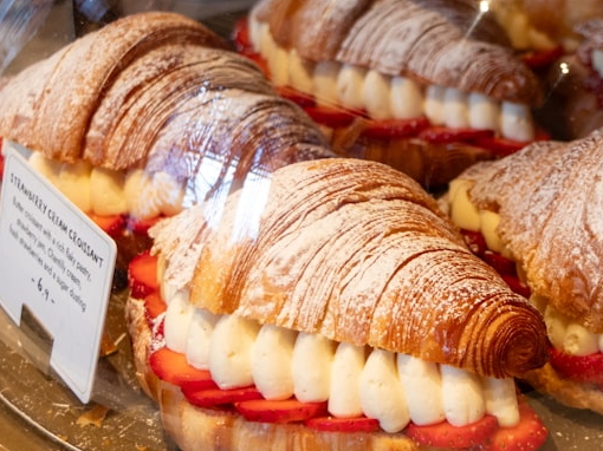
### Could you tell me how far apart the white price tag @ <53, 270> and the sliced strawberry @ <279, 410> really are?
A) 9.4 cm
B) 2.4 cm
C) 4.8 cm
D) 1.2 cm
A

